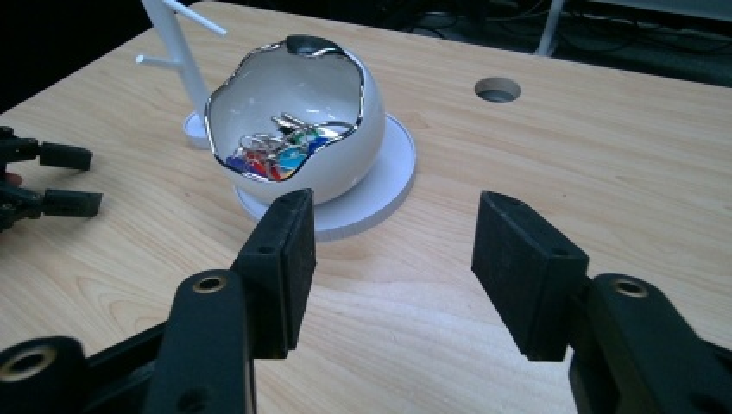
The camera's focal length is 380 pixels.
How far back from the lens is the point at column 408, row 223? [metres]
about 0.305 metres
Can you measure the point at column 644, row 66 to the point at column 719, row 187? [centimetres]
about 156.2 centimetres
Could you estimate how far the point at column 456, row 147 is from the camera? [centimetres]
about 35.7 centimetres
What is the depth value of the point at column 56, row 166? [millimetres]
about 367 millimetres
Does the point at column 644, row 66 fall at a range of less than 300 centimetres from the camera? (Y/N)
Y
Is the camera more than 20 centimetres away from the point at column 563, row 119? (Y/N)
Y
